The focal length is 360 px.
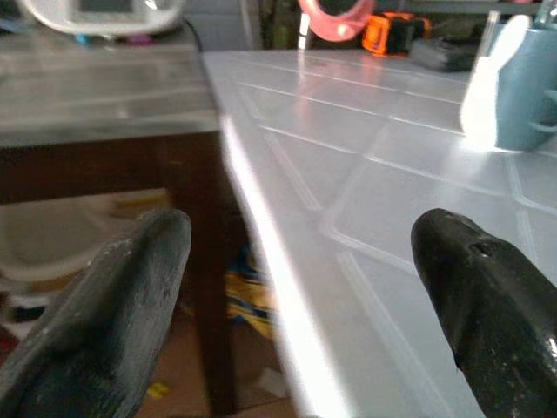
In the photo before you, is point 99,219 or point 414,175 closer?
point 414,175

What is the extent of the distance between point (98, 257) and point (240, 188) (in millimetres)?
216

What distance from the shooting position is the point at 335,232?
201 mm

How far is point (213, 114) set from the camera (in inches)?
14.21

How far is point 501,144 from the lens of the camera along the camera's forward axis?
0.974 feet

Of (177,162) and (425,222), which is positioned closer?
(425,222)

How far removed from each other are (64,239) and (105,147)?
1.931ft

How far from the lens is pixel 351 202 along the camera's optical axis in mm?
229

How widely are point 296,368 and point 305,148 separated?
185 mm

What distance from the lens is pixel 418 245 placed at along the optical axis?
98 millimetres

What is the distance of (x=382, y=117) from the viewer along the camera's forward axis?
36.4 centimetres

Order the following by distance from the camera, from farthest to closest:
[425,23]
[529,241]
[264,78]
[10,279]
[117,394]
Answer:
[10,279]
[425,23]
[264,78]
[529,241]
[117,394]

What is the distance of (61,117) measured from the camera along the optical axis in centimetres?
33.6

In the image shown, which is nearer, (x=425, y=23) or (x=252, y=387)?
(x=425, y=23)

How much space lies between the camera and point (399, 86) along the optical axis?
0.471 m

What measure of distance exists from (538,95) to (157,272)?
0.304m

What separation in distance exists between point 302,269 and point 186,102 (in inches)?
10.86

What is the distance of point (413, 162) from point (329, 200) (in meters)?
0.095

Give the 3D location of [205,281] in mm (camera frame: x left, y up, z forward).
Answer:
(112, -108, 513)

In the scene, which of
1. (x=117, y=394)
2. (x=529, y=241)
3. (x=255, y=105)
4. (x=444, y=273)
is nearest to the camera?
(x=117, y=394)

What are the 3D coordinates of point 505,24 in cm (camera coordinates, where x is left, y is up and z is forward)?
(-16.8, 13.8, 26.7)

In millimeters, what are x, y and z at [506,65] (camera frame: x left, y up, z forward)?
(-171, 108, 268)

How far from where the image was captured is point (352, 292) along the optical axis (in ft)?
0.538
